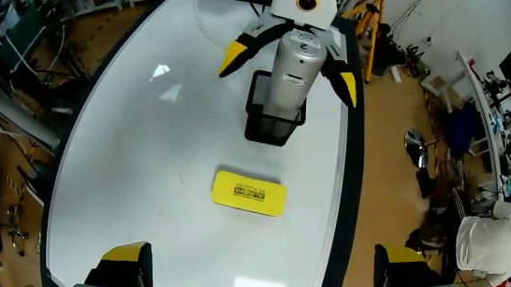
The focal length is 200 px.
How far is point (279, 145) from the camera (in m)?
0.337
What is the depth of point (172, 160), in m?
0.310
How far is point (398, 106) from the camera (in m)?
1.487
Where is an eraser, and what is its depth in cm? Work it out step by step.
Location: (249, 192)
Endpoints: (212, 185), (285, 202)
Size in pixels = sqrt((285 - 212)^2 + (202 - 185)^2) = 75 px
Real size ≈ 11.1 cm
Distance = focal length * real size / size in pixels = 200 * 11.1 / 75 = 29.6 cm
